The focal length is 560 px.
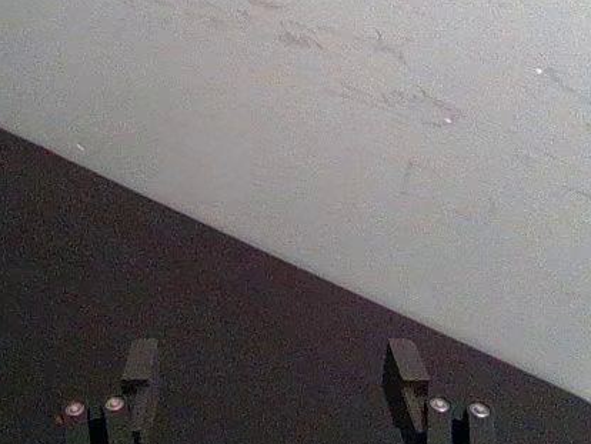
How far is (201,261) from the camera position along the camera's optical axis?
1.345 ft

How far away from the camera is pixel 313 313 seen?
16.16 inches

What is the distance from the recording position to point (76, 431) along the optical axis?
0.127 metres

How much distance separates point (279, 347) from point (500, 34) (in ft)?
0.803

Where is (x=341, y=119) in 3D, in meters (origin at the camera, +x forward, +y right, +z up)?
(0.405, 0.033, 0.075)

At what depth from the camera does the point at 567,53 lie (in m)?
0.356

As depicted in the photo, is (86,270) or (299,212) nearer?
(86,270)

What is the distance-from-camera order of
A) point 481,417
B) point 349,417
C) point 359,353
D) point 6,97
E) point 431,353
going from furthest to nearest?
point 6,97 > point 431,353 > point 359,353 > point 349,417 > point 481,417

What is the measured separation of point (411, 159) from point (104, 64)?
9.72 inches

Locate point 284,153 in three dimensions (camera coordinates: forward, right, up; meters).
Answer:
(0.426, -0.009, 0.052)

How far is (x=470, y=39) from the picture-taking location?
365mm

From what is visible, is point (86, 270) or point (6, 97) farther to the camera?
point (6, 97)

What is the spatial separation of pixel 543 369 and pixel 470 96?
0.739 feet

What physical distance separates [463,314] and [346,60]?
0.706 ft

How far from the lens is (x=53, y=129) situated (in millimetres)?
461

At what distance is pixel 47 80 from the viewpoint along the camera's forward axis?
0.443 m

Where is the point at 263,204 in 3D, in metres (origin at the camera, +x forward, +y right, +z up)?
(0.448, -0.026, 0.014)

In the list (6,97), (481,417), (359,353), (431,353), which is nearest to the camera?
(481,417)

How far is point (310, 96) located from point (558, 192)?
18.1cm

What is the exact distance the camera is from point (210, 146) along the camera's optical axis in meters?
0.436

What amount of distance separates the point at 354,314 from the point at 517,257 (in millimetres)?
124

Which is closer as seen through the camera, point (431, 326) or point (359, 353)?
point (359, 353)

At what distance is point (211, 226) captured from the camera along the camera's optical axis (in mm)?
466
